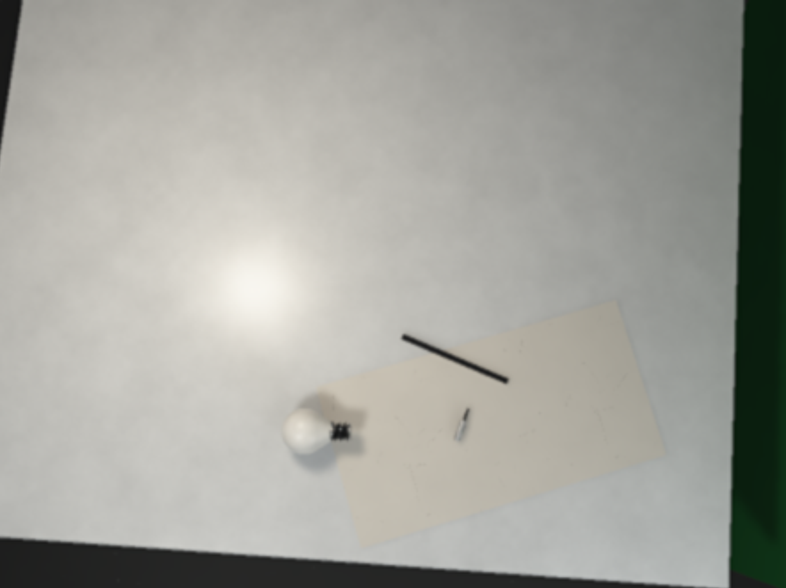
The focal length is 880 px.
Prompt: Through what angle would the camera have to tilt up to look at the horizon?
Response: 80 degrees.

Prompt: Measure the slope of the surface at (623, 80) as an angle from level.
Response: 0 degrees.

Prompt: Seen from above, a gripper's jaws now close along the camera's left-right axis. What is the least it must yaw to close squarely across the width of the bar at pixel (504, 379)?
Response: 66 degrees.

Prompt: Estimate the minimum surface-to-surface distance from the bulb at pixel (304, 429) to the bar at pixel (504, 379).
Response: 13.3 cm.

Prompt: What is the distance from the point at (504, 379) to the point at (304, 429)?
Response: 27.6 cm.

